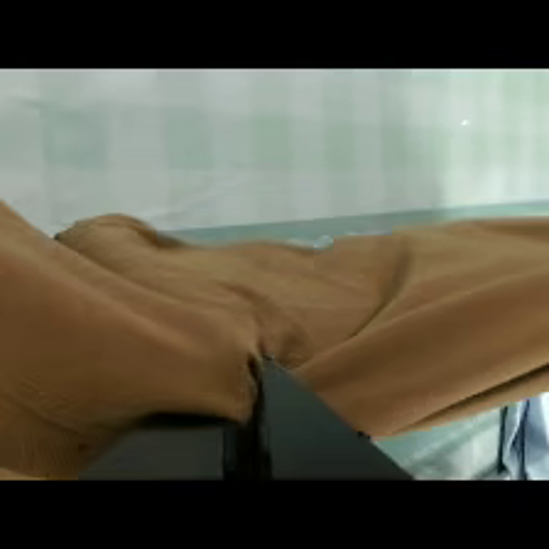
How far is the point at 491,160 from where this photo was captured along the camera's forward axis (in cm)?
63.8

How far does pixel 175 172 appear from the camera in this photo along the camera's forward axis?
1.237 ft

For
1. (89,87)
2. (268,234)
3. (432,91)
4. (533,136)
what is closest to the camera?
(89,87)

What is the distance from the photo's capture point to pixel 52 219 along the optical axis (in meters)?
0.33

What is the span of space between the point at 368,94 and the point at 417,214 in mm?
124

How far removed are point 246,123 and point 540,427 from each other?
0.55 m

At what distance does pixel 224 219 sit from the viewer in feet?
1.32

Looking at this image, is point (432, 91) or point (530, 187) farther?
point (530, 187)

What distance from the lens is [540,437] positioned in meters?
0.72

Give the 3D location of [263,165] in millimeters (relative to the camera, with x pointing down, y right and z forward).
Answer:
(-86, 5, 427)

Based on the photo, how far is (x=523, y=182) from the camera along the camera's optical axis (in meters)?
0.69

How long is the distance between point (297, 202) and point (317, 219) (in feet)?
0.08

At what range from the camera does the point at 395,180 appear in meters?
0.53

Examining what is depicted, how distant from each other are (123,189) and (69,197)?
0.113 feet

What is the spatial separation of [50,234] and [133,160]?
0.07 meters

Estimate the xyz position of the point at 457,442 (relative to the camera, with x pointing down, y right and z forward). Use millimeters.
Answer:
(168, 213, 623)

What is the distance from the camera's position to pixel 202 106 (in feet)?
1.28

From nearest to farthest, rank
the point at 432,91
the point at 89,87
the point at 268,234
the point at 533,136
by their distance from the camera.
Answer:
the point at 89,87, the point at 268,234, the point at 432,91, the point at 533,136

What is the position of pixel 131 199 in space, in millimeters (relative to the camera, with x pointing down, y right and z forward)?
(-51, -76, 357)

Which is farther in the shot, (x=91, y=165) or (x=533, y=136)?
(x=533, y=136)

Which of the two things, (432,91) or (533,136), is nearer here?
(432,91)

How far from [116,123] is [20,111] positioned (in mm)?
56

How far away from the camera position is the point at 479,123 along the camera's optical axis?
617mm
